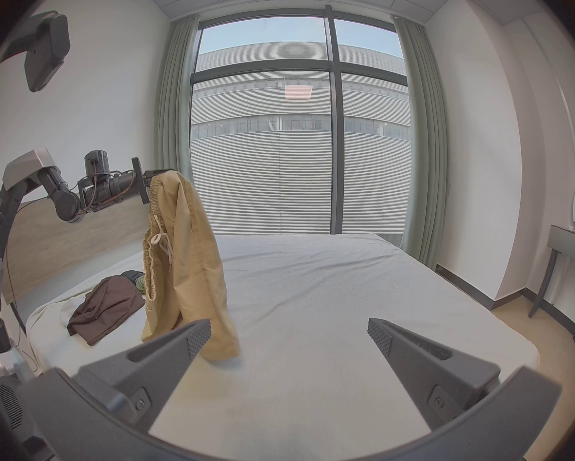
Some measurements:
Please give distance of the spot at (428,205) from the spot at (377,238).
A: 0.64 meters B: 0.90 meters
A
How long would a straight line from the spot at (328,284) to the spot at (443,206) be?
A: 0.40 meters B: 0.78 meters C: 2.97 meters D: 1.52 meters
D
the spot at (328,284) vs the spot at (443,206), which is further away
A: the spot at (443,206) B: the spot at (328,284)
A
Is it the spot at (169,159) or the spot at (363,380) that's farther from the camera?
A: the spot at (363,380) B: the spot at (169,159)
B
What distance separates the spot at (428,205) from the camera?
A: 2.19 meters B: 3.72 meters C: 1.29 meters D: 0.76 meters
C
